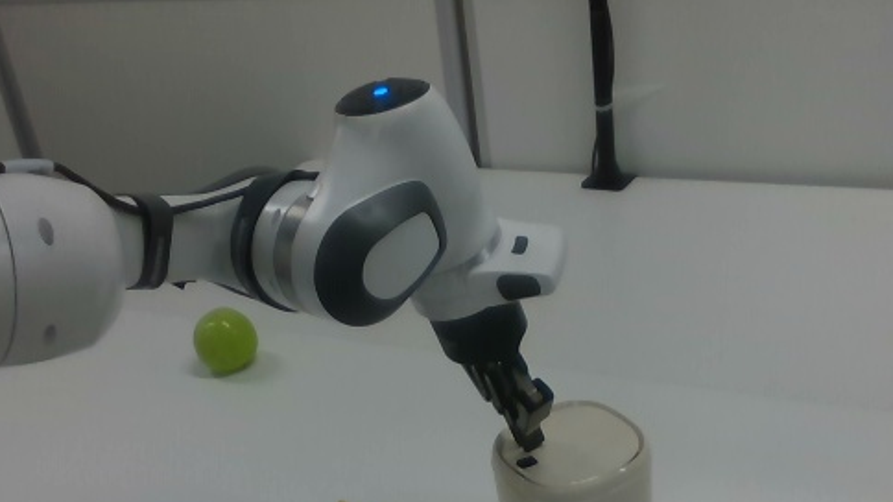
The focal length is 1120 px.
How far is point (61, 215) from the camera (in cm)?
60.2
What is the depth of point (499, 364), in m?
0.91
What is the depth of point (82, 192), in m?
0.63
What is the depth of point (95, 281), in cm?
61.4
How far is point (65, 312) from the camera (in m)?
0.61
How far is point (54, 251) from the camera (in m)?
0.59
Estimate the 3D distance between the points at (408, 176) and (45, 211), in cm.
26.6
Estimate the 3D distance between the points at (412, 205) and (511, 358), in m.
0.19
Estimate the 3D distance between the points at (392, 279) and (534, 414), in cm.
21.1
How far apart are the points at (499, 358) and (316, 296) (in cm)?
19.6
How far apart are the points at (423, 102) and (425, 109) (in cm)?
0.5
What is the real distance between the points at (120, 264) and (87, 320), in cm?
3.8
